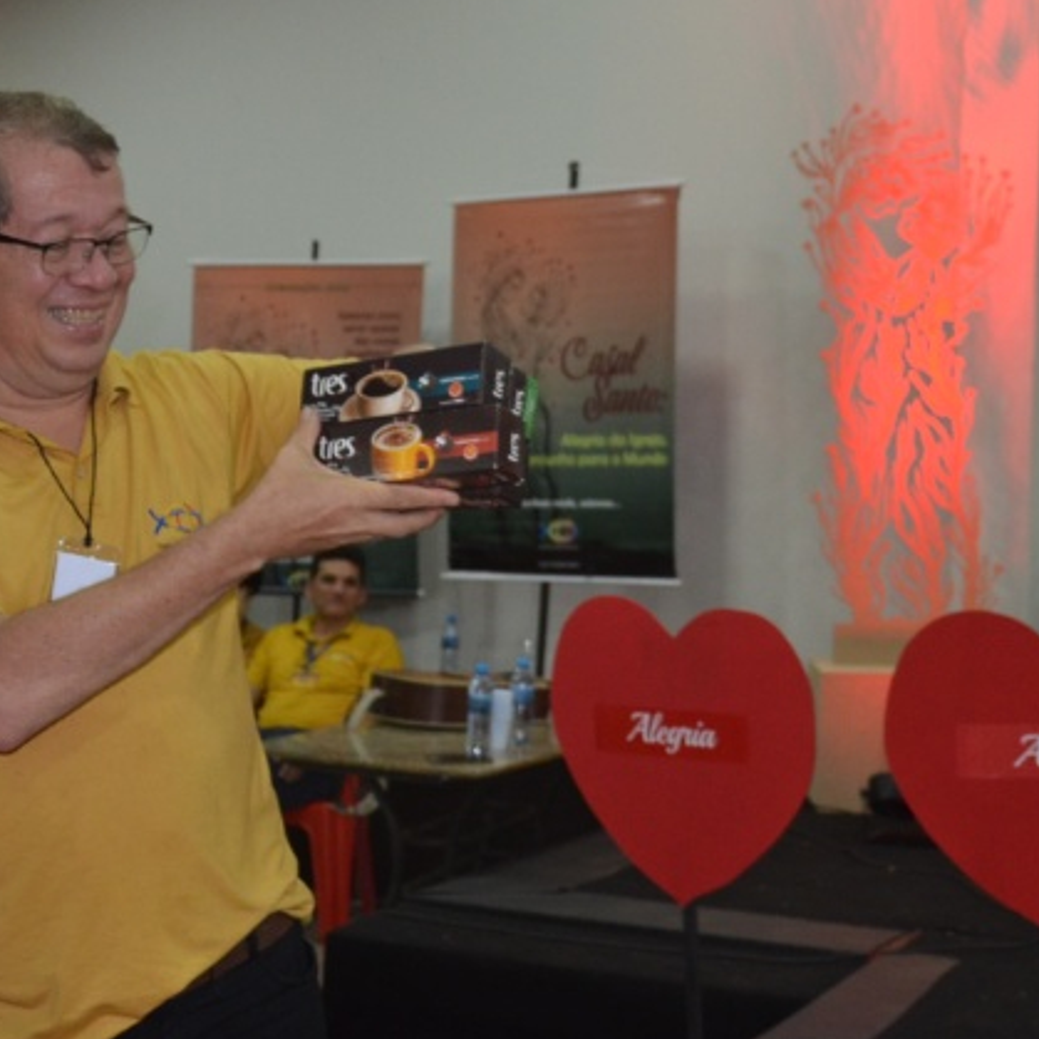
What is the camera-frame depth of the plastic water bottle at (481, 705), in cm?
477.9
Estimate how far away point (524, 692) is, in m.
5.05
